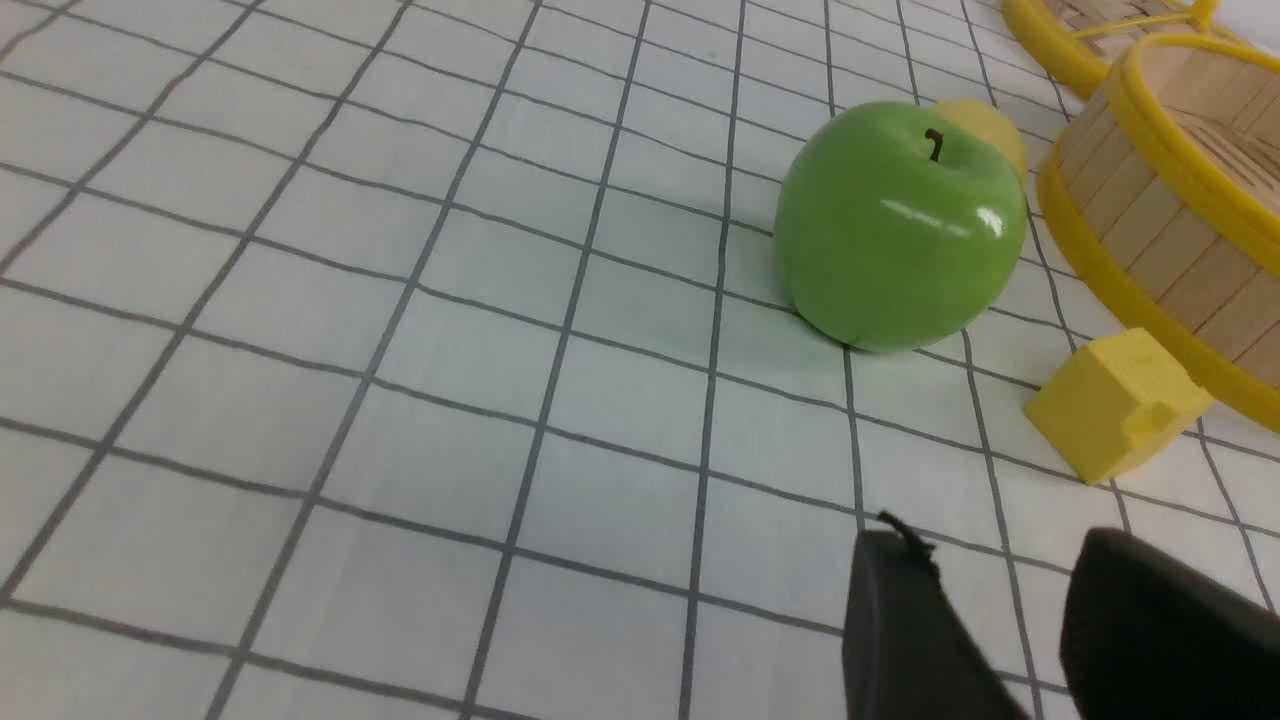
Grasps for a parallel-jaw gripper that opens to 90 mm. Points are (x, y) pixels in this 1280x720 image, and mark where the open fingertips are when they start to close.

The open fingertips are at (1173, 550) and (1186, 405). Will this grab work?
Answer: No

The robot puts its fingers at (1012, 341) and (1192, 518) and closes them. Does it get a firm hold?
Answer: Yes

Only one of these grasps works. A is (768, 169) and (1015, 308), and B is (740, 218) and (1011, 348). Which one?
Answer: A

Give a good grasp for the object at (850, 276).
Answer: [[771, 166], [1015, 306]]

